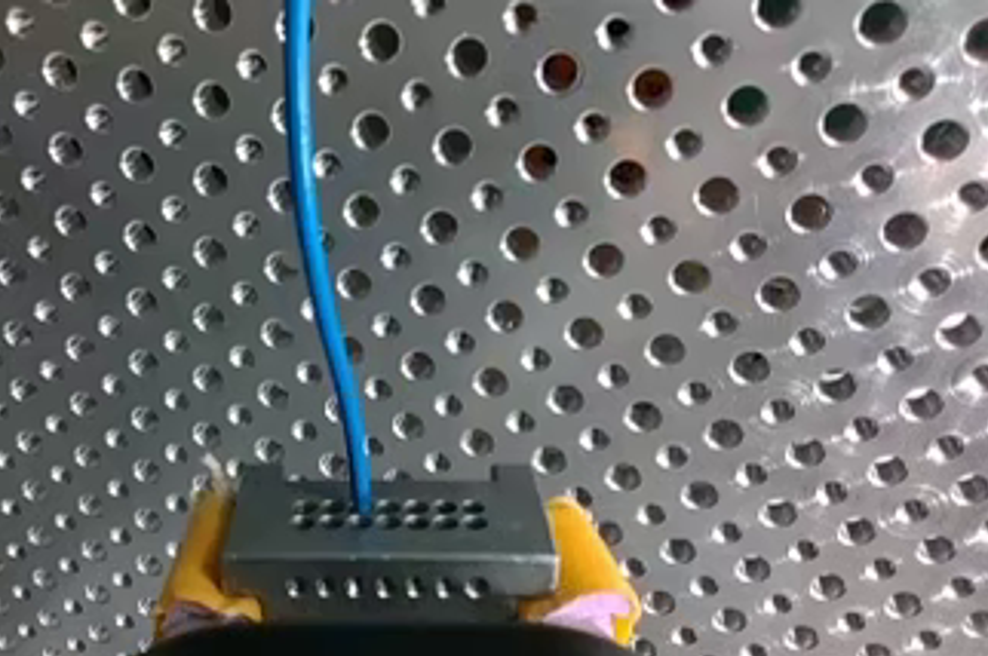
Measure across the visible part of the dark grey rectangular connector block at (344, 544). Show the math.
Physical size ≈ 4.0 cm
Edge pixels: (228, 544), (550, 544)
Size in pixels = 550 − 228 = 322 px
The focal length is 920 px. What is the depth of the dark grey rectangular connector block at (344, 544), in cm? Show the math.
Distance from the camera = focal length × physical size / size in pixels = 920 × 4.0 / 322 = 11.4 cm
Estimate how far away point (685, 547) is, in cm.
26.2
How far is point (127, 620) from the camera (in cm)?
33.7
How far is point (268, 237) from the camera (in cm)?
24.0
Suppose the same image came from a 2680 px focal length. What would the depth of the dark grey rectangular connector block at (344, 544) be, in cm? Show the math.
Distance from the camera = focal length × physical size / size in pixels = 2680 × 4.0 / 322 = 33.3 cm
